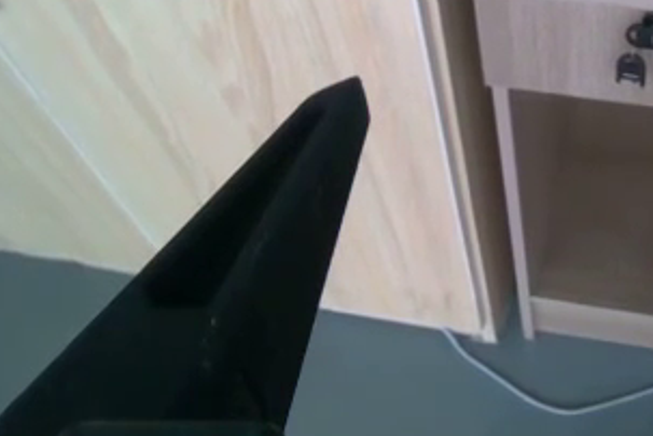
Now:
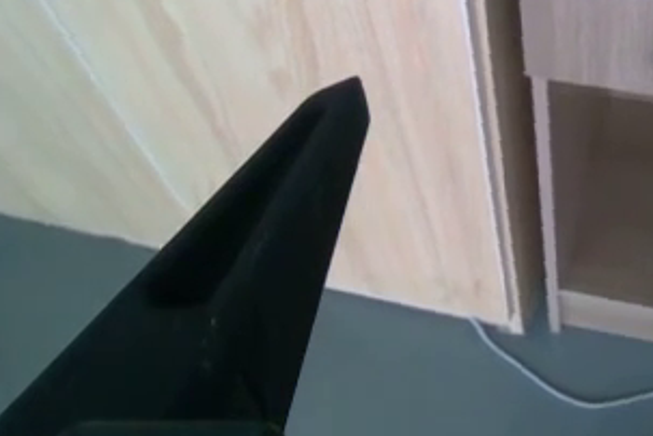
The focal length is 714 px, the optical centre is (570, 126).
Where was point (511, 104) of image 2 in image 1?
[473, 113]
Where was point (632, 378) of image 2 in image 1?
[608, 383]
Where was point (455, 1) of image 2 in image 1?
[409, 11]
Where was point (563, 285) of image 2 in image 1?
[535, 292]
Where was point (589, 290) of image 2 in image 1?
[561, 296]
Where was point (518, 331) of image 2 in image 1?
[491, 340]
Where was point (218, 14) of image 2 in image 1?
[164, 30]
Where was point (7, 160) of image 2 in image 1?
out of view
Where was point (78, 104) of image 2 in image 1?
[22, 127]
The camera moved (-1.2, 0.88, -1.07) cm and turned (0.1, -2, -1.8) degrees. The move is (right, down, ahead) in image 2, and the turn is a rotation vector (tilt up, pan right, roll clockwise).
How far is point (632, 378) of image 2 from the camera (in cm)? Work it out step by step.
Same point in image 1: (608, 383)
Lens distortion: small
Without the rotation = (608, 383) rotated by (-0.1, 2, 1.8) degrees = (625, 386)
Parallax in y = 386 - 378 = 8 px, too small to triangulate
Depth ≈ 104.9 cm
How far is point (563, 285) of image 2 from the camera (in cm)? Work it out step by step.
Same point in image 1: (535, 292)
Lens distortion: small
Without the rotation = (535, 292) rotated by (-0.1, 2, 1.8) degrees = (555, 292)
Parallax in x = 555 - 563 = -8 px, too small to triangulate
Depth ≈ 100.2 cm
